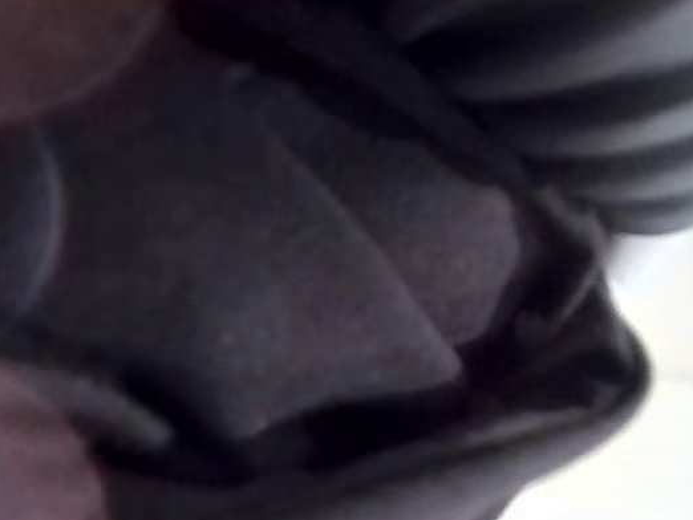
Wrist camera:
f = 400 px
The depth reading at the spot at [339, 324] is 59 mm.
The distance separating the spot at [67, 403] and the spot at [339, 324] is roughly 35 mm.
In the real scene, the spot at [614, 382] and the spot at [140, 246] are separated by 77 mm, point to point.
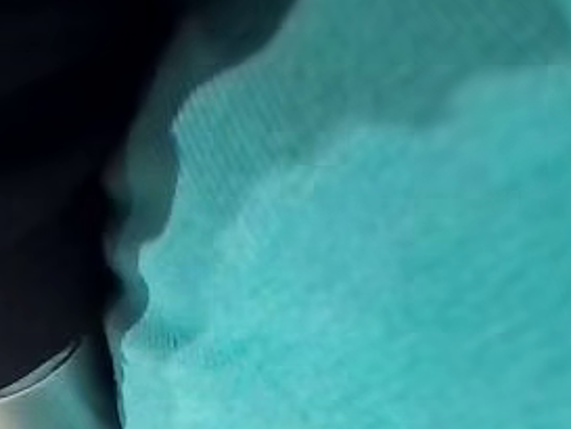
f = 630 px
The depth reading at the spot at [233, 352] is 60 mm.
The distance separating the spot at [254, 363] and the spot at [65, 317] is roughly 30 mm.
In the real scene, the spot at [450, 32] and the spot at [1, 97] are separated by 35 mm, point to point.
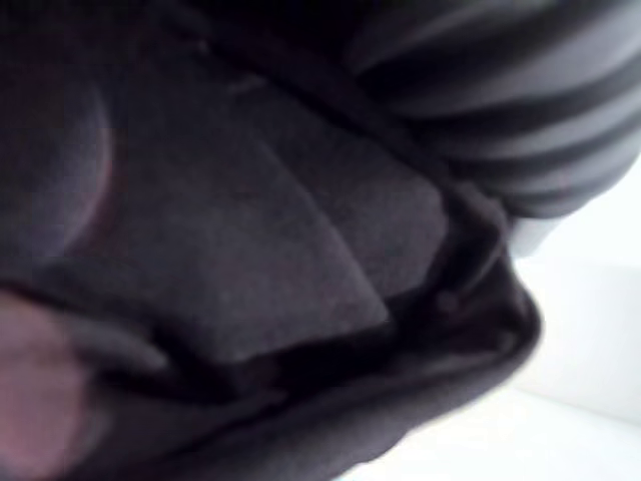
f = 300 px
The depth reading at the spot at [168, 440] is 48 mm.
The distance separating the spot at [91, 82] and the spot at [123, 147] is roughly 11 mm.
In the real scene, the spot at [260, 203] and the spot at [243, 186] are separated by 4 mm, point to point.
